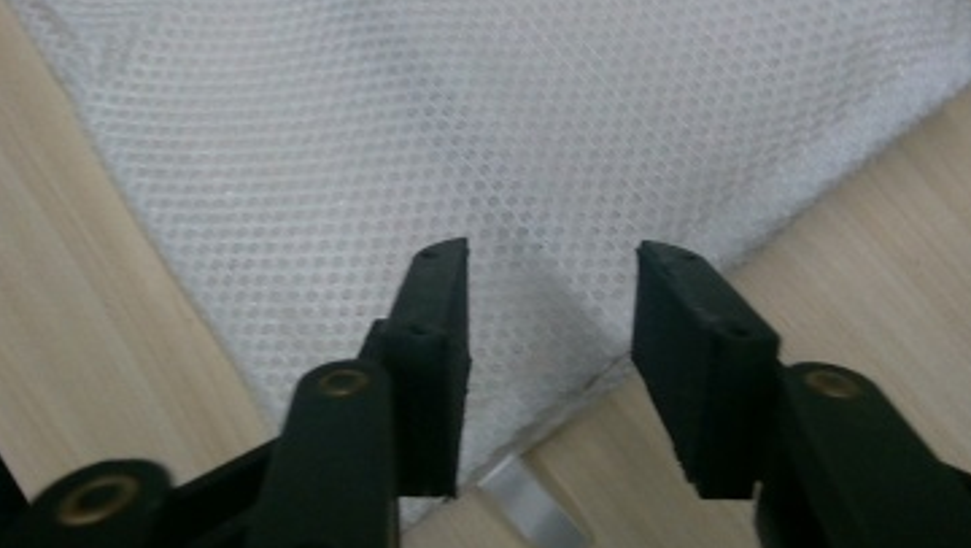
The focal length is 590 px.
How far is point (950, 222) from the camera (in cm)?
14.2
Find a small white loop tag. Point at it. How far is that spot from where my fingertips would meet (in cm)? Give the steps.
Where the fingertips would meet: pixel (549, 287), depth ≈ 11.2 cm
Small white loop tag: pixel (538, 516), depth ≈ 13.9 cm
Ahead = object depth - fingertip depth = 13.9 - 11.2 = 2.7 cm
Right of the fingertips ≈ -0.1 cm
Down from the fingertips ≈ 5.6 cm
Straight-line distance = √(ahead² + right² + down²) = √(2.7² + (-0.1)² + 5.6²) = 6.2 cm
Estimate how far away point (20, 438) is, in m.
0.15
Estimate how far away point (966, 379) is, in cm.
13.7
